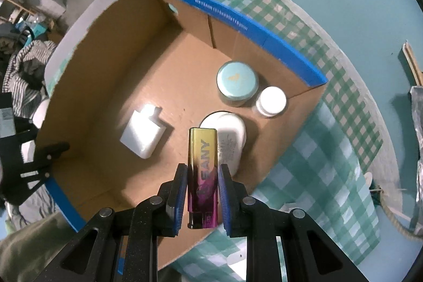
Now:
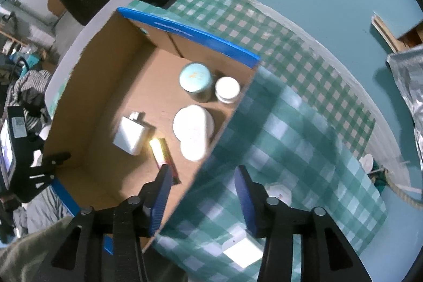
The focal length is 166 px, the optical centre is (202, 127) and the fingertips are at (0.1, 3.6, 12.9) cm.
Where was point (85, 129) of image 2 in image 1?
[88, 118]
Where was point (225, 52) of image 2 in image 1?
[282, 58]
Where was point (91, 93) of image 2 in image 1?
[98, 76]
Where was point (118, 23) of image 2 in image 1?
out of view
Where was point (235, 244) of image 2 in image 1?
[243, 259]
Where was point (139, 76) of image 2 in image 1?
[159, 62]
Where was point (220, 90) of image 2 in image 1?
[264, 101]
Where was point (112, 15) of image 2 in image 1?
out of view
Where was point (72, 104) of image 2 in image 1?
[74, 85]
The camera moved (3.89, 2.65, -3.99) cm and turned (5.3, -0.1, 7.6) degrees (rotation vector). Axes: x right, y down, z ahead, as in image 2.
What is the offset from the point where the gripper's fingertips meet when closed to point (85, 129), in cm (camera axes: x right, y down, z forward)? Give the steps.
Same point in image 1: (88, 118)
Lens distortion: large, but it has little effect on this depth
Without the rotation = (88, 118) rotated by (-5.3, 0.1, -7.6) degrees = (89, 149)
Disparity in y = 149 - 129 = 20 px
Pixels from centre = 149 - 127 = 22 px
Depth = (focal length * move down - pixels from centre * move ahead) / disparity = (166 * 2.65 - 22 * (-3.99)) / 20 = (439.9 - (-87.78)) / 20 = 527.68 / 20 = 26.4 cm
Right of the camera: about -22.8 cm
Down from the camera: about 0.5 cm
Offset = (right, down, depth) - fingertips = (-22.8, 0.5, 26.4) - (0.1, 3.6, 12.9) = (-22.9, -3.1, 13.5) cm
Between the fingers? no
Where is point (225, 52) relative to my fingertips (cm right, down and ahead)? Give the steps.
Same point in image 1: (282, 58)
Lens distortion: too large to triangulate
Estimated depth: about 16.9 cm
Right of the camera: about 2.5 cm
Down from the camera: about -8.3 cm
Offset = (right, down, depth) - fingertips = (2.5, -8.3, 16.9) - (0.1, 3.6, 12.9) = (2.4, -11.9, 4.0) cm
Between the fingers? no
